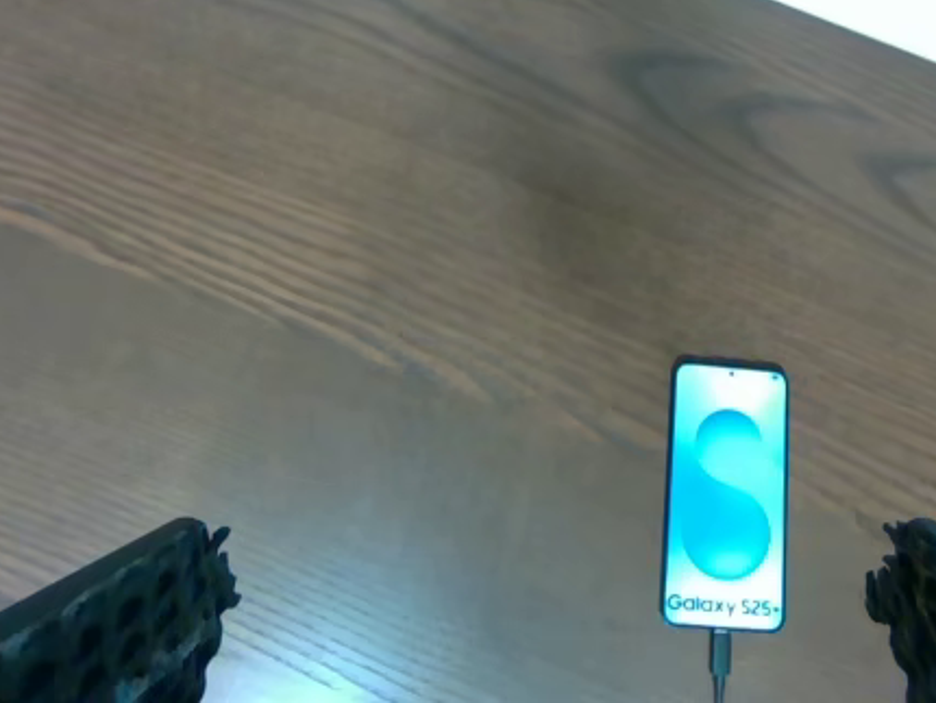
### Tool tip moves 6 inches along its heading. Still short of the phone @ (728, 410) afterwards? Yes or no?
yes

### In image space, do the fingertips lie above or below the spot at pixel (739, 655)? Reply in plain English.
The fingertips appear above the spot at pixel (739, 655) in the picture.

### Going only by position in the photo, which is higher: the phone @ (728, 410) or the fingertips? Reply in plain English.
The phone @ (728, 410) is higher in the photo.

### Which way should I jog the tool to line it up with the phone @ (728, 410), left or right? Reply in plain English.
From what I can see, right.

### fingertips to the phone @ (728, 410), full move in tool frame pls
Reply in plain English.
It's 4.5 inches to the right, 7.0 inches down and 11.9 inches forward.

